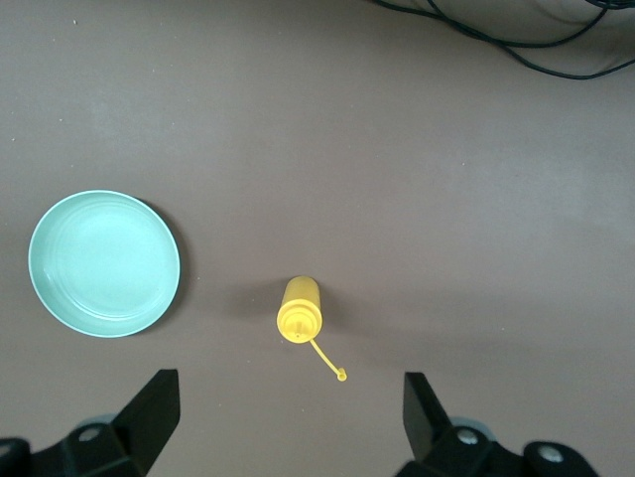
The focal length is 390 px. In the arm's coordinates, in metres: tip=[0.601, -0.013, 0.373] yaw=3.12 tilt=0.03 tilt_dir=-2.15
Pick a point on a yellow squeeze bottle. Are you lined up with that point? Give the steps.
Yellow squeeze bottle: at (299, 315)
Spot straight below the gripper: (304, 260)
Gap right in the image ≈ -0.004 m
Gap up in the image ≈ -0.036 m
Image right, in the arm's axes = (cos(yaw), sin(yaw)) = (cos(3.12), sin(3.12)) = (-1.000, 0.022)
Image up, in the arm's axes = (-sin(yaw), cos(yaw)) = (-0.022, -1.000)
Move = gap right × image right + gap up × image up = -0.004 × (-1.000, 0.022) + (-0.036) × (-0.022, -1.000) = (0.005, 0.036) m
Goal = tip + move = (0.601, -0.013) + (0.005, 0.036) = (0.606, 0.023) m
Distance to move = √(0.005² + 0.036²) = 0.036 m
Lined up (within 0.02 m)? 0.036 ≥ 0.02, so no
